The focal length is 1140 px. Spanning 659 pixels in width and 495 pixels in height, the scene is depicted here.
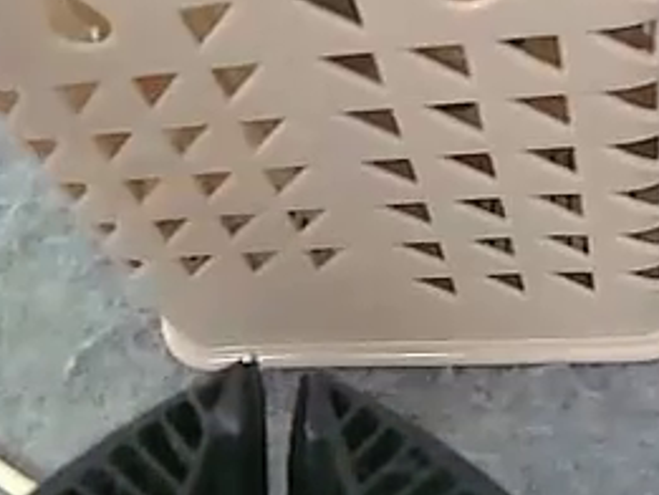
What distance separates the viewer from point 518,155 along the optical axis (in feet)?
0.709

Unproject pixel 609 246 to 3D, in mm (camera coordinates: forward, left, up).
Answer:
(240, -59, 0)

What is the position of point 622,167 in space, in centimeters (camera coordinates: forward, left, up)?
(21.5, -5.6, 1.5)

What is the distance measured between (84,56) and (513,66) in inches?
3.03

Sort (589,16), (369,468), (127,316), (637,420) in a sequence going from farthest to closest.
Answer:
1. (127,316)
2. (637,420)
3. (589,16)
4. (369,468)

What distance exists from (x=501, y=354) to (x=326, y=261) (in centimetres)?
5.3

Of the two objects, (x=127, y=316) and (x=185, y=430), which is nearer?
(x=185, y=430)

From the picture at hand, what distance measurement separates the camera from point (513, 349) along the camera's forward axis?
0.927ft

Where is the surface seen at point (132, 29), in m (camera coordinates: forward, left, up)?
(0.197, 0.034, 0.038)

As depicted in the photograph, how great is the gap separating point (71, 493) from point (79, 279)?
0.240 meters

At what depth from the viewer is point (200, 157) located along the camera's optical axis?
23.1cm

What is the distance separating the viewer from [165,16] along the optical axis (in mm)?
193

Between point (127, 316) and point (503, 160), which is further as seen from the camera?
point (127, 316)

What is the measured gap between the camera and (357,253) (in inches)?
10.11

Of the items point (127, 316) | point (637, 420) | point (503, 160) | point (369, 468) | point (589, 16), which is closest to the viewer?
point (369, 468)

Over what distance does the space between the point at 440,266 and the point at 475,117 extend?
0.054 m

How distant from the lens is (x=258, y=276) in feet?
0.894

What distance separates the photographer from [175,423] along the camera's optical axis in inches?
4.77

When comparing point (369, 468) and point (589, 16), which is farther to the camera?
point (589, 16)

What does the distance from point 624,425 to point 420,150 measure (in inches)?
3.73

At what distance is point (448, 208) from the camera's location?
0.772 ft

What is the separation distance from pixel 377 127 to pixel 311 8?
0.034 meters

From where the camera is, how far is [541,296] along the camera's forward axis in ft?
0.861
